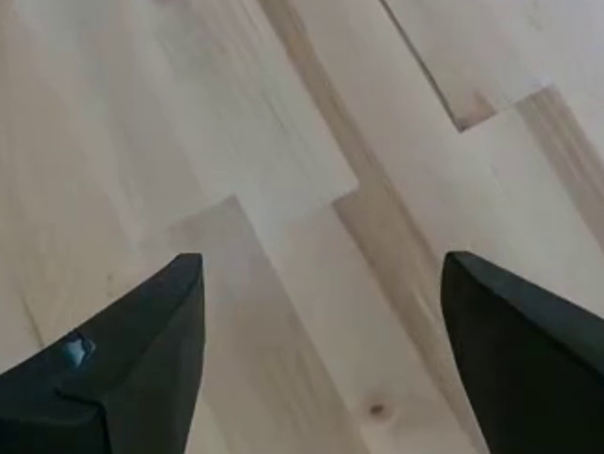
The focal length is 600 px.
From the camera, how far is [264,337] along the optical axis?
225 mm

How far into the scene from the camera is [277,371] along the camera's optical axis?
0.224 metres

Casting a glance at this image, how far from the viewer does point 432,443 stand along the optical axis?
8.76 inches

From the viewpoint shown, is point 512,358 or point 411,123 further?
point 411,123

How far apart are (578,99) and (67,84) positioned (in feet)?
0.660

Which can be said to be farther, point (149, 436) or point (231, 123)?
point (231, 123)

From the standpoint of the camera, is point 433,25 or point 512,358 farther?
point 433,25

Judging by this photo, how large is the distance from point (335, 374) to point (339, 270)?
3.7 cm

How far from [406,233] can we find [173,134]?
9.6 centimetres

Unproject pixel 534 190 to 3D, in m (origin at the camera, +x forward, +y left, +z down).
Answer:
(0.233, -0.088, -0.014)

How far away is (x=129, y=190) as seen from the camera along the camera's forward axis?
9.03 inches

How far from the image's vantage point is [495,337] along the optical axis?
89 mm

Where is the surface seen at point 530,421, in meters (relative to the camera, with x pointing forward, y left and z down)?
(0.081, -0.030, 0.025)

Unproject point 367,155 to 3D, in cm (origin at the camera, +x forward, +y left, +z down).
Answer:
(23.3, -2.5, -2.8)

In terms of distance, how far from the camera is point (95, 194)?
22.9 centimetres

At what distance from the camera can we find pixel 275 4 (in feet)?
0.784

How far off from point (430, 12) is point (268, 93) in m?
0.073

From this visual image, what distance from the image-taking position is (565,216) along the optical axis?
0.232 metres

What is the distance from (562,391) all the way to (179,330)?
0.049 metres

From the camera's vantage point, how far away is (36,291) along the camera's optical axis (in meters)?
0.225
